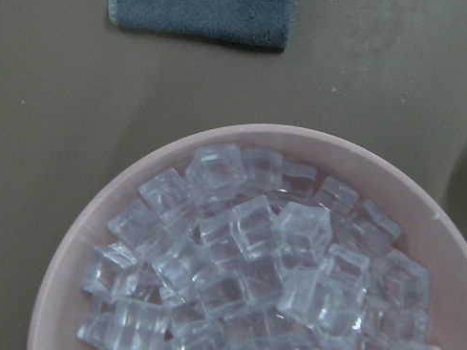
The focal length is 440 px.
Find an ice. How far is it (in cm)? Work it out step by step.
Pixel: (402, 282)
Opposite edges: (372, 277), (430, 280)
Span in pixels = sqrt((430 - 372)**2 + (280 - 277)**2) = 58 px
Real span ~ 2.9 cm
Depth = focal length * real span / span in pixels = 440 * 2.9 / 58 = 22.0 cm
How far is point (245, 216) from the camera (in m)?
0.23
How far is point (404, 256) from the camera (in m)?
0.23
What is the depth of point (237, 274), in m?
0.23
